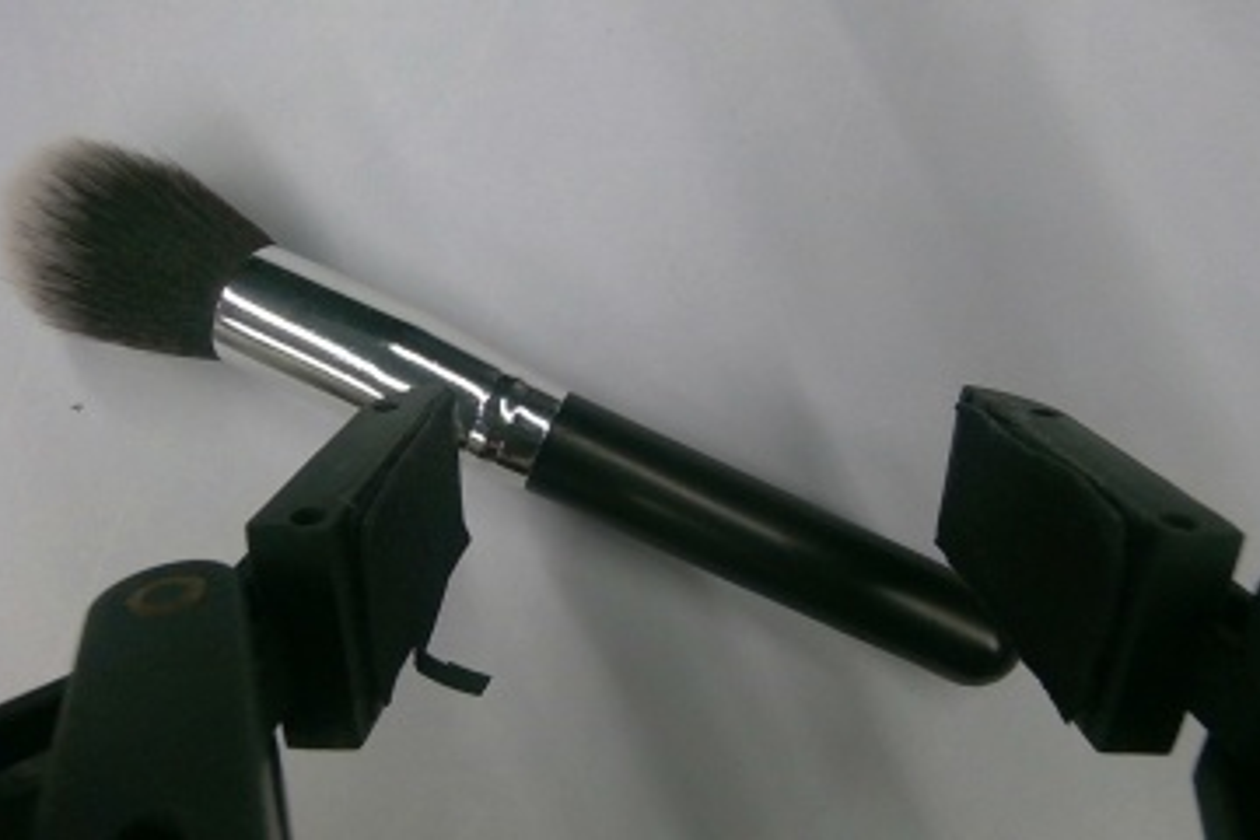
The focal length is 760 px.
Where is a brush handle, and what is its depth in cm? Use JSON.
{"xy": [698, 509], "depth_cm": 11.2}
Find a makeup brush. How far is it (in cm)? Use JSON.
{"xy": [152, 271], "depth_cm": 10.9}
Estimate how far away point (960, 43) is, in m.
0.130
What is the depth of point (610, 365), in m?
0.129
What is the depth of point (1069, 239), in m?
0.130
